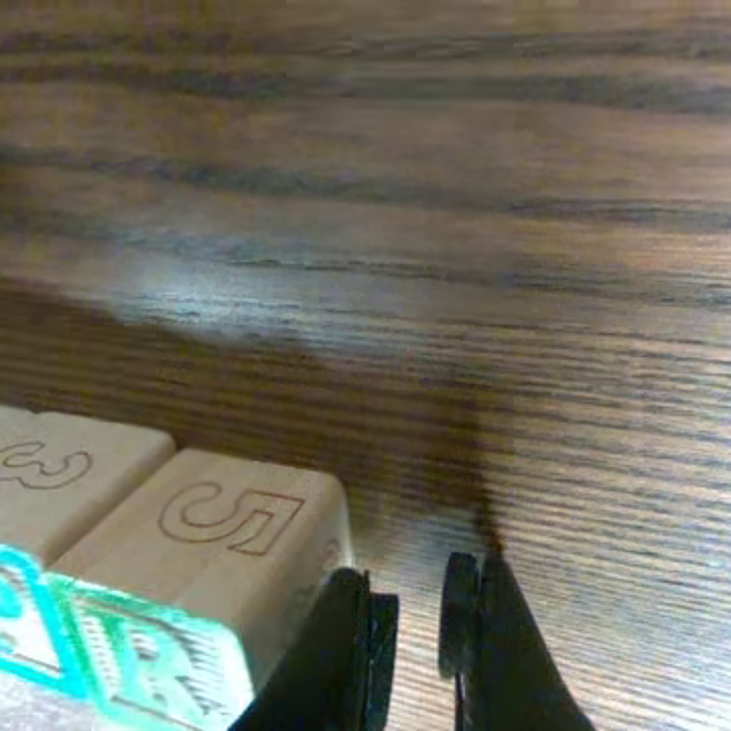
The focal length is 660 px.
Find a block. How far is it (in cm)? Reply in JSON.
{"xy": [187, 579], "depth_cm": 8.4}
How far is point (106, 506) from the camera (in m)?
0.097
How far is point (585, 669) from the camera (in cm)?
9.9
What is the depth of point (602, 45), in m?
0.063
